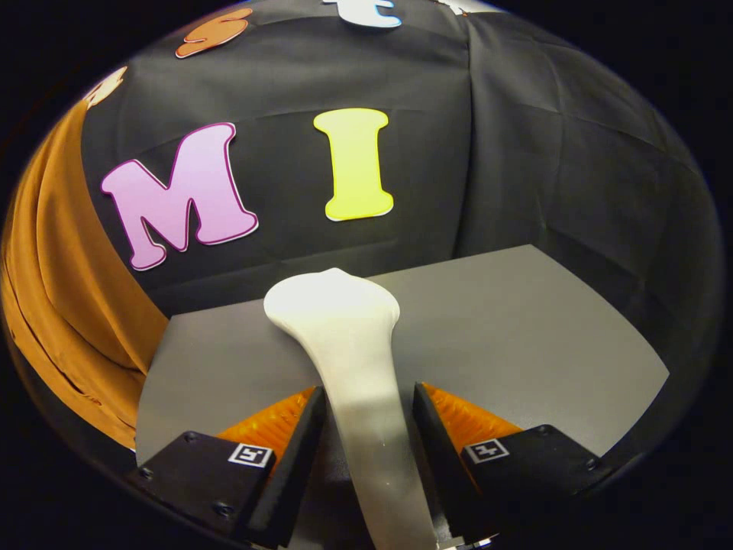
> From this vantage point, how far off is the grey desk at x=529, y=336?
0.18 m
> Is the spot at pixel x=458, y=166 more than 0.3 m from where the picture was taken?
Yes
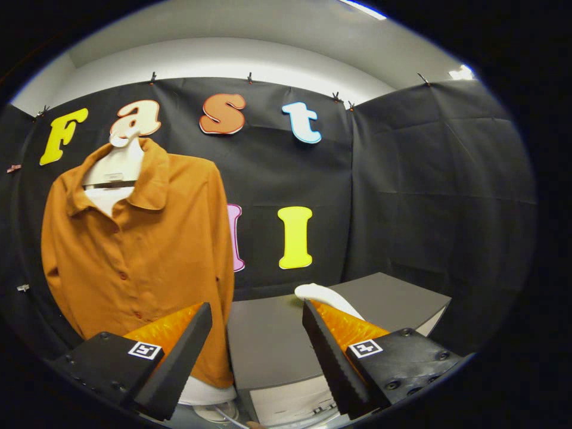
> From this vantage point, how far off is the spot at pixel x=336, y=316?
0.11 m
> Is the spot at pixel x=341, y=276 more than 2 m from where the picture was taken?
No
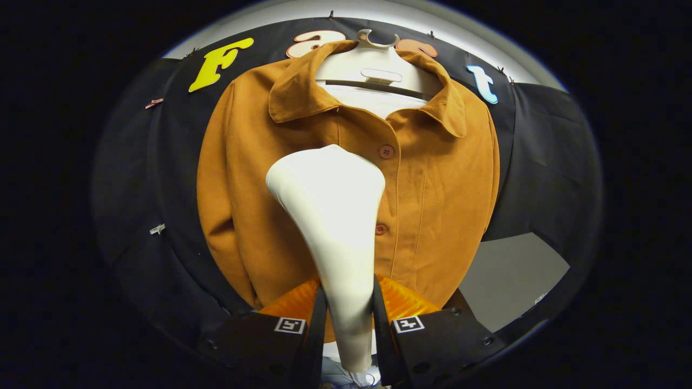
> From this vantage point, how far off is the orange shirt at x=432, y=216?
0.21 m
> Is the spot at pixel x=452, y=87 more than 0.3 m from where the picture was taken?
No
